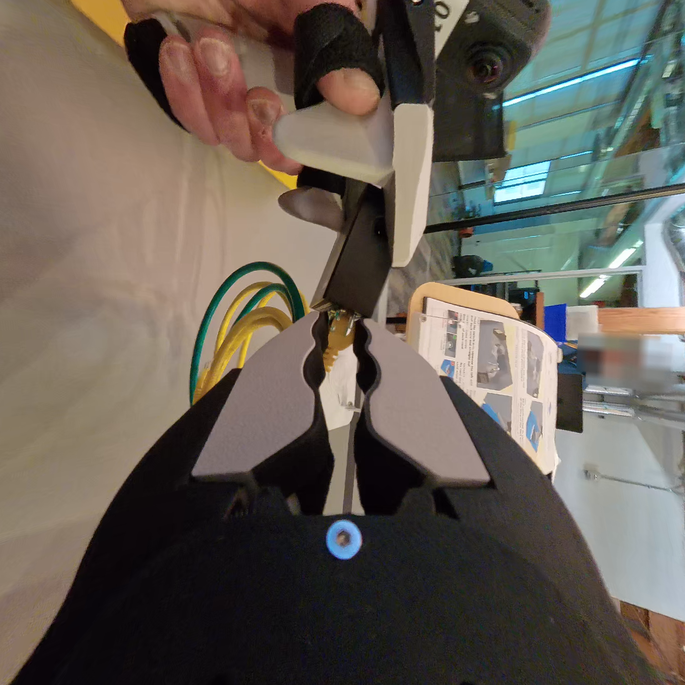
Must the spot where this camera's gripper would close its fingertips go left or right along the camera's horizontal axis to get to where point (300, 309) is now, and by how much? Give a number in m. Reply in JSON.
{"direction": "left", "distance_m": 0.023}

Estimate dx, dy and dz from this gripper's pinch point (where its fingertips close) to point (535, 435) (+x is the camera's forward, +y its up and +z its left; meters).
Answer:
(0.404, -0.187, -0.367)

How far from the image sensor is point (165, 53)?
121 millimetres

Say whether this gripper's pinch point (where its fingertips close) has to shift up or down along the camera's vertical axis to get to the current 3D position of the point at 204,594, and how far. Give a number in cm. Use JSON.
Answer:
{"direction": "down", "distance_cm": 4.8}

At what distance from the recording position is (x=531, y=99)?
491.5 cm

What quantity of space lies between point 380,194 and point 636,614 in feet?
25.002

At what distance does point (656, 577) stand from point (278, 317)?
5452mm

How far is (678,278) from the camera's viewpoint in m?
3.060

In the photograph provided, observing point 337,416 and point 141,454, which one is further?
point 337,416

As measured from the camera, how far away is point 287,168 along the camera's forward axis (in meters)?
0.166

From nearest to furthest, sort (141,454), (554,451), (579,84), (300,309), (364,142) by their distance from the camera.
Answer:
(364,142) → (300,309) → (141,454) → (554,451) → (579,84)

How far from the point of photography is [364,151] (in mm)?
108

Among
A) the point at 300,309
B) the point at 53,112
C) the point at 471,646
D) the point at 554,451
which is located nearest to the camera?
the point at 471,646

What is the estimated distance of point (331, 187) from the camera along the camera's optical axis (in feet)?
0.605

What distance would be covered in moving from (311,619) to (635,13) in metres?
6.798

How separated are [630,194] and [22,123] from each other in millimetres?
2149

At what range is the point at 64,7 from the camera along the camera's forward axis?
0.210m

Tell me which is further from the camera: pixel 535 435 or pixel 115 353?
pixel 535 435

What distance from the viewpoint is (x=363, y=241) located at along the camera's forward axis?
0.126 metres

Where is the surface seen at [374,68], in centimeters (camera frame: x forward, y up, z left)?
(10.5, 10.0, -1.2)

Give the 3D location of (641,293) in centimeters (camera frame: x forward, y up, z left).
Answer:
(320.5, 54.7, -333.2)

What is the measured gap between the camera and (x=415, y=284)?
3.802 metres

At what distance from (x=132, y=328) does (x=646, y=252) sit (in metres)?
4.775

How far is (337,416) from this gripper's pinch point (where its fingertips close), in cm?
46.8

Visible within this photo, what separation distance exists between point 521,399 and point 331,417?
1.166 ft

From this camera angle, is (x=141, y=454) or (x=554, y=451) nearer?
(x=141, y=454)

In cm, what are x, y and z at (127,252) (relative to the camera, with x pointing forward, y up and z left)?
(24.8, 7.7, 18.6)
